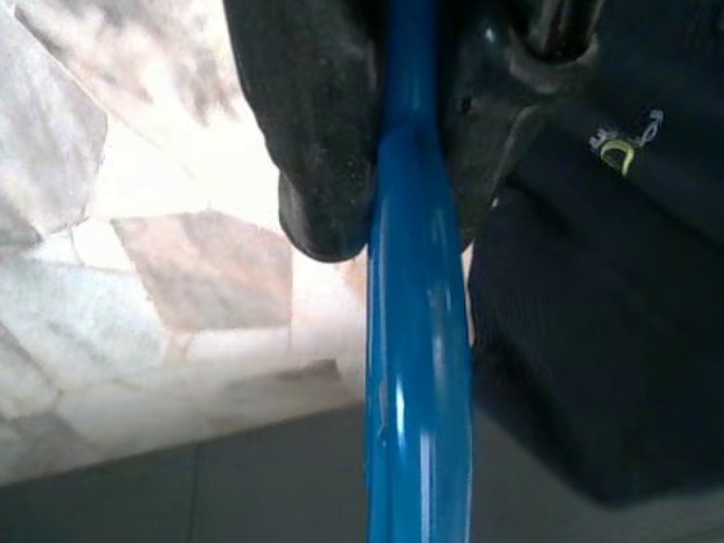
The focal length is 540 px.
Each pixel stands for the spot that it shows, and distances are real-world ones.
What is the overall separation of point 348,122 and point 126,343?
3.619 feet

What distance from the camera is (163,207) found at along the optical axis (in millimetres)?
907

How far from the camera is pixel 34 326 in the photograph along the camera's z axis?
1010 millimetres

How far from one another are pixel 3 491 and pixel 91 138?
597mm

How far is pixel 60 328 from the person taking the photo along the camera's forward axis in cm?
102.1

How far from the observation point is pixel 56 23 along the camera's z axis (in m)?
0.743

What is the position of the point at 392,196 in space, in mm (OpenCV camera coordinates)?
(3, -8, 60)

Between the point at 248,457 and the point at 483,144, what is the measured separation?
870 mm

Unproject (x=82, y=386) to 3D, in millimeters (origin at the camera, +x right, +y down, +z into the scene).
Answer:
(-561, 232, 1104)

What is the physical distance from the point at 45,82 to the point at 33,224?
0.241 meters

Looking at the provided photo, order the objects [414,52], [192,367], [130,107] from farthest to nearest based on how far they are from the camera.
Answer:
[192,367] → [130,107] → [414,52]

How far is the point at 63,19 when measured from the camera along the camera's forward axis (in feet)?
2.429

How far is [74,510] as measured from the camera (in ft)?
2.827

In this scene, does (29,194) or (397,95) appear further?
(29,194)

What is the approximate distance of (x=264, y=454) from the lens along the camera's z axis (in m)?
0.855

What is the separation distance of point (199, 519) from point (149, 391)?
0.397 metres

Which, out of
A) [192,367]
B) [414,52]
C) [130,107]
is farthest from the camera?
[192,367]

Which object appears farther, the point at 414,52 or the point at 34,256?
the point at 34,256

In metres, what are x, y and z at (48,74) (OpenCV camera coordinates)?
(-0.437, -0.275, 0.777)

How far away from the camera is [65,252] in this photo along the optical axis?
934mm

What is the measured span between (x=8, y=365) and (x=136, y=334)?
0.254m

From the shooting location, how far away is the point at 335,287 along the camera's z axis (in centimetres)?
104.4

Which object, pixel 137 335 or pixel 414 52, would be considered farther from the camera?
pixel 137 335
